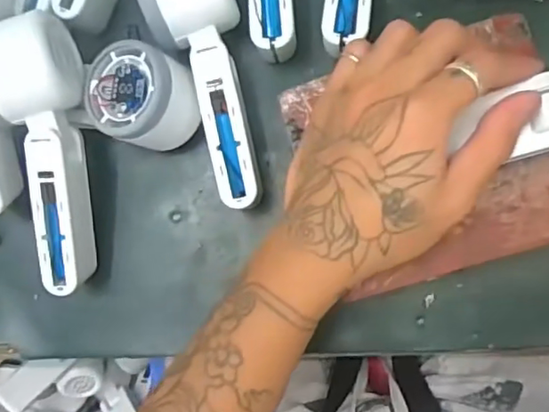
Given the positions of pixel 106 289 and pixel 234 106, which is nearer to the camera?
pixel 234 106

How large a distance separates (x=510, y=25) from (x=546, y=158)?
7.8 cm

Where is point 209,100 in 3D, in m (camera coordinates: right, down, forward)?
(-0.040, -0.063, 0.345)

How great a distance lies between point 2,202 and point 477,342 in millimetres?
310

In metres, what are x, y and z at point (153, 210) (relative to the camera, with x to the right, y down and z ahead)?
(-0.083, 0.003, 0.386)

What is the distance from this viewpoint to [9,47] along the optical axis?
334 mm

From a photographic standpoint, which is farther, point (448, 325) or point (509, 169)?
point (448, 325)

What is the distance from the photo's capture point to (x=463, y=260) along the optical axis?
327 mm

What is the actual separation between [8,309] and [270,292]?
0.689ft

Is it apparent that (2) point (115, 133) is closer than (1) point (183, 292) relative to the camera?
Yes

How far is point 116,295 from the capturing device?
0.39m

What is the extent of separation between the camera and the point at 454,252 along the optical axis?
0.33m

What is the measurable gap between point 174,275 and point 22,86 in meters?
0.15

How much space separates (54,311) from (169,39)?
0.655ft

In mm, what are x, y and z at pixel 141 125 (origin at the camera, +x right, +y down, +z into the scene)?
(-79, -47, 333)

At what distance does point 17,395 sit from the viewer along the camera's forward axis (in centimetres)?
64.5

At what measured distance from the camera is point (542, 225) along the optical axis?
323mm

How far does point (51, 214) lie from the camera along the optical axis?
338 mm

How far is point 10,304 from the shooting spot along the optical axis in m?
0.39

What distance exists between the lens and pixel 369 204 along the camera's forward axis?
10.79 inches

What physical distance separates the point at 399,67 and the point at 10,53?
0.22 meters

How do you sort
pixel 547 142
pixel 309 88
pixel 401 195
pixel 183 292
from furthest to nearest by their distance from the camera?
1. pixel 183 292
2. pixel 309 88
3. pixel 547 142
4. pixel 401 195

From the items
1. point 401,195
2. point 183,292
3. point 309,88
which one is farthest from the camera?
point 183,292
